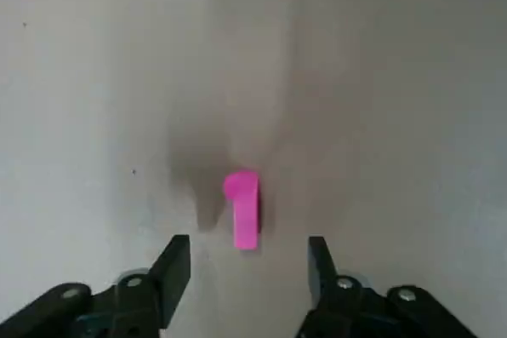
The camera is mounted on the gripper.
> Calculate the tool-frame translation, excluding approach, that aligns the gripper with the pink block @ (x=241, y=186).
Left 0.005 m, then up 0.029 m.
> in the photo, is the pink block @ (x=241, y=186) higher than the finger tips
Yes.
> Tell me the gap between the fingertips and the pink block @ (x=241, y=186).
0.030 m.
